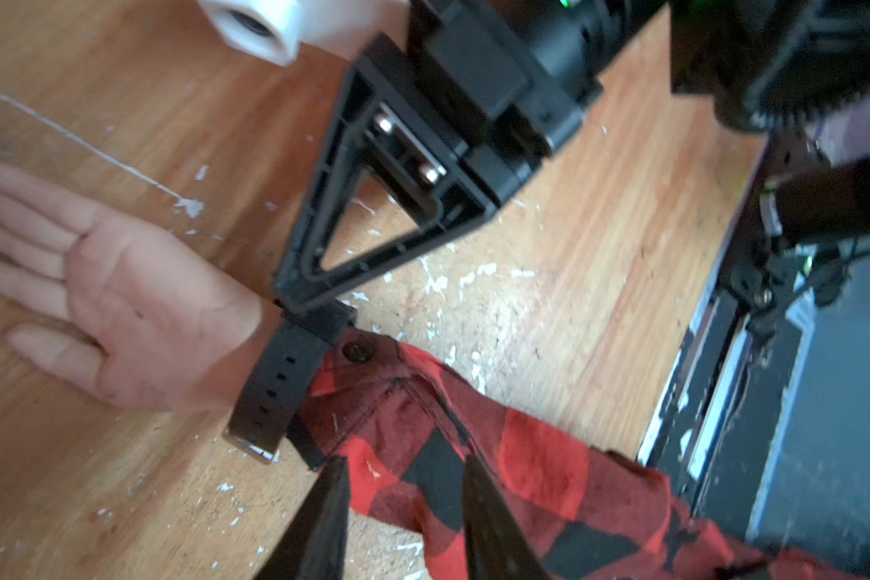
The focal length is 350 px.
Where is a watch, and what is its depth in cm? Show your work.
Position in the image: (275, 390)
Opposite edges: (260, 357), (308, 385)
Apparent size = sqrt((308 - 260)^2 + (385 - 357)^2) = 56 px
Actual size: about 2.2 cm
Depth = focal length * actual size / apparent size = 350 * 2.2 / 56 = 13.8 cm
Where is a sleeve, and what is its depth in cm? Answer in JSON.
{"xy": [392, 411], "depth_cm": 14.2}
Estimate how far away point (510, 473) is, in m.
0.156
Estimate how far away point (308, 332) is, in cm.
14.1
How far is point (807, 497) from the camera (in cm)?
30.3
